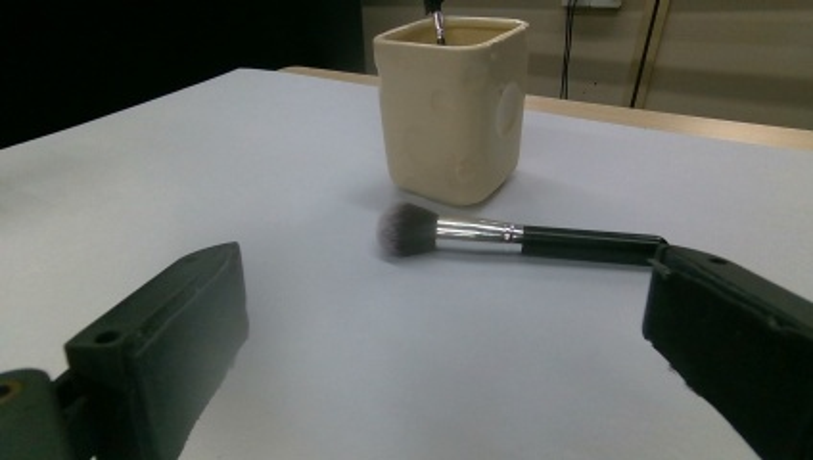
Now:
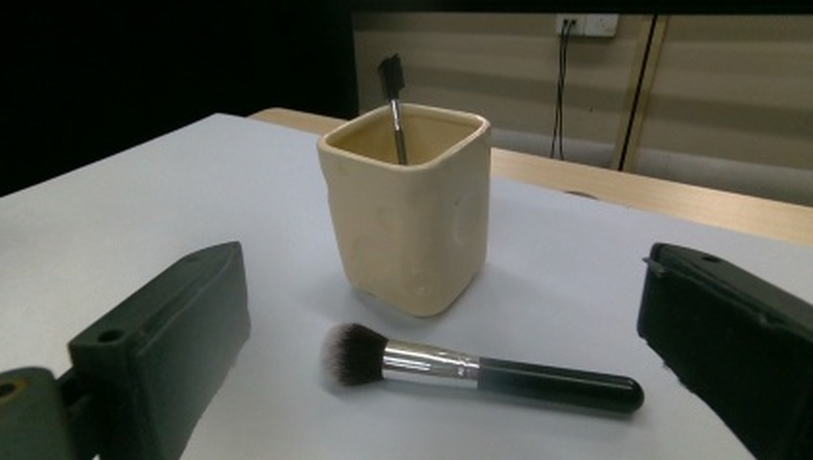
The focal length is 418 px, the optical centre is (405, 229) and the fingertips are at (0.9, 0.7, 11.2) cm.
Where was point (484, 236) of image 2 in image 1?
[518, 140]
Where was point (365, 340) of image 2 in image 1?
[418, 213]
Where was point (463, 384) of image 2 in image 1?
[509, 248]
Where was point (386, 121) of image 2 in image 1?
[430, 31]
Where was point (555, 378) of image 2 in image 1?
[592, 238]
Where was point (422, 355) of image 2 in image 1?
[471, 225]
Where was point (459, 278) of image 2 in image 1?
[498, 172]
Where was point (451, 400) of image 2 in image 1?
[499, 264]
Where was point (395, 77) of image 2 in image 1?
out of view
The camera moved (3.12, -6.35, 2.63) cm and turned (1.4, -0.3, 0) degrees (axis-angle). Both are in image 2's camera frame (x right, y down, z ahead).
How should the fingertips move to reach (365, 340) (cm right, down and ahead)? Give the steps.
In image 1: (418, 213)
Lens distortion: small
Corrected for the turn = (418, 213) rotated by (-1.4, 0.3, 0) degrees = (420, 223)
Shift in y = 223 − 340 = -117 px
Pixels from centre = 223 − 229 = -6 px
Depth = (focal length × move down − pixels from centre × move ahead) ÷ shift = (418 × (-6.35) − (-6) × 2.63) ÷ (-117) = (-2654.3 − (-15.78)) ÷ (-117) = -2638.52 ÷ (-117) = 22.6 cm
Right of the camera = (x − centre x) × depth ÷ focal length = (365 − 405) × 22.6 ÷ 418 = -2.2 cm
Down from the camera = (y − centre y) × depth ÷ focal length = (340 − 229) × 22.6 ÷ 418 = 6.0 cm
Offset = (right, down, depth) − fingertips = (-2.2, 6.0, 22.6) − (0.9, 0.7, 11.2) = (-3.1, 5.3, 11.4) cm
Between the fingers? no
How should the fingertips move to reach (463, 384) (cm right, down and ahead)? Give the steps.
In image 1: (509, 248)
Lens distortion: small
Corrected for the turn = (509, 248) rotated by (-1.4, 0.3, 0) degrees = (511, 258)
Shift in y = 258 − 384 = -126 px
Pixels from centre = 258 − 229 = 29 px
Depth = (focal length × move down − pixels from centre × move ahead) ÷ shift = (418 × (-6.35) − 29 × 2.63) ÷ (-126) = (-2654.3 − 76.27) ÷ (-126) = -2730.57 ÷ (-126) = 21.7 cm
Right of the camera = (x − centre x) × depth ÷ focal length = (463 − 405) × 21.7 ÷ 418 = 3.0 cm
Down from the camera = (y − centre y) × depth ÷ focal length = (384 − 229) × 21.7 ÷ 418 = 8.0 cm
Offset = (right, down, depth) − fingertips = (3.0, 8.0, 21.7) − (0.9, 0.7, 11.2) = (2.1, 7.3, 10.5) cm
Between the fingers? no
